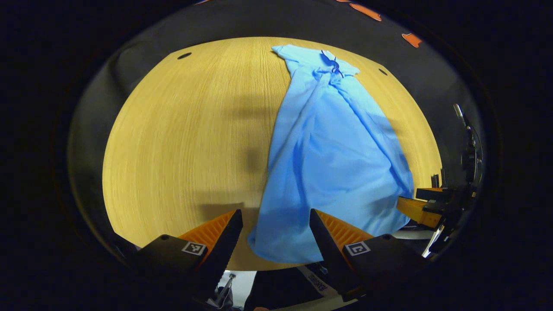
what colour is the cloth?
The cloth is light blue.

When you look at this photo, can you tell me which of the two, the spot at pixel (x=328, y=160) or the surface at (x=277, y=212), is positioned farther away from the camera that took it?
The spot at pixel (x=328, y=160)

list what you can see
fabric item, wooden table, gripper fingers with square markers, another gripper at right

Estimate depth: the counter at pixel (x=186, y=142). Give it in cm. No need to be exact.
16 cm

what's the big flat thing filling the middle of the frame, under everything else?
It's a table top with a light wood grain.

